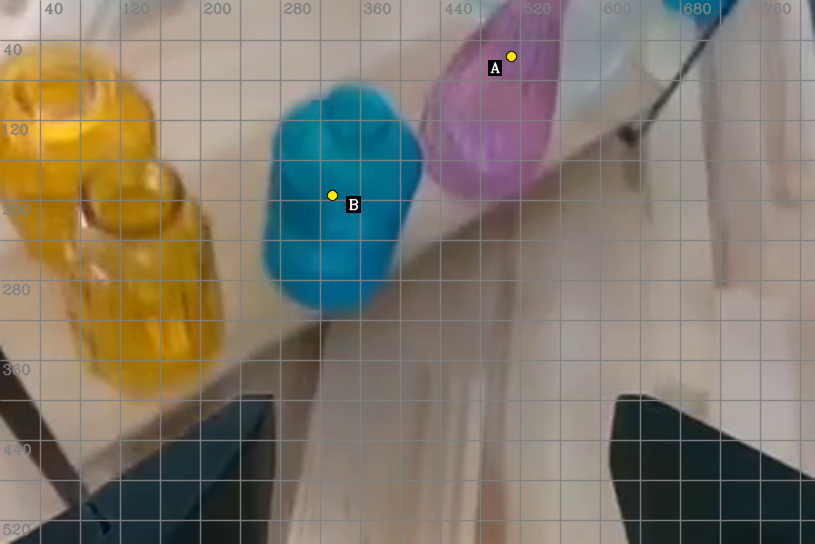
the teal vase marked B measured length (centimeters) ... 10.6
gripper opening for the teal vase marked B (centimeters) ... 5.8
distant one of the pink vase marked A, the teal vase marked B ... pink vase
